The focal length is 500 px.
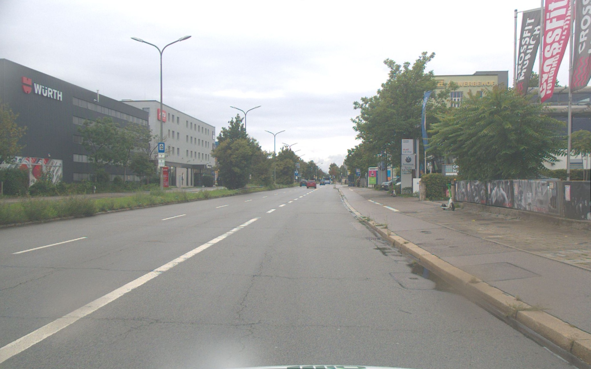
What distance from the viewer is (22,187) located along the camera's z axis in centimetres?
4344

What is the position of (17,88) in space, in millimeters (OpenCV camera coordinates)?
(-28074, -8806, 49388)

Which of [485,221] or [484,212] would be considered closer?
[485,221]

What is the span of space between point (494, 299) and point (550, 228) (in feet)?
29.3

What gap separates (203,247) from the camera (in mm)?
12725

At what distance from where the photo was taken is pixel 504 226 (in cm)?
1534

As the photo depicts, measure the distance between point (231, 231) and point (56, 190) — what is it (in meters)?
38.8

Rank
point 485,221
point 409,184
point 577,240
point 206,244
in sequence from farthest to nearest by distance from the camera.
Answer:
point 409,184 → point 485,221 → point 206,244 → point 577,240

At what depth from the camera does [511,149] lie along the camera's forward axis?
57.2 ft

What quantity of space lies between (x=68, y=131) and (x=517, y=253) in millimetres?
58046

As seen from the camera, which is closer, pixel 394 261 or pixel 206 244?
pixel 394 261

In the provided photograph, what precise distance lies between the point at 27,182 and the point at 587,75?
144 ft

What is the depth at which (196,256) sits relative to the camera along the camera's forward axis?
435 inches

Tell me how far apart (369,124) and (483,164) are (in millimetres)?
22547

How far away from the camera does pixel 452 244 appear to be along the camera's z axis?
12.0m

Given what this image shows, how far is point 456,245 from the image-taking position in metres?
11.7

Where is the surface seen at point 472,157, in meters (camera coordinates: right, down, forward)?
(7.19, -0.97, 20.71)

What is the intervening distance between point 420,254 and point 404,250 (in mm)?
1048

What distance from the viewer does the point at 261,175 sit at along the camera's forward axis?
2926 inches

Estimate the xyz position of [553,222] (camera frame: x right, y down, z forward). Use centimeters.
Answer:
(739, 115, 1450)

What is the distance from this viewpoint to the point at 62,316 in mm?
5955

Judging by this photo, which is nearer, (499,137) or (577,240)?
(577,240)

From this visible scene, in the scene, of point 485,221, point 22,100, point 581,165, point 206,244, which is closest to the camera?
point 206,244
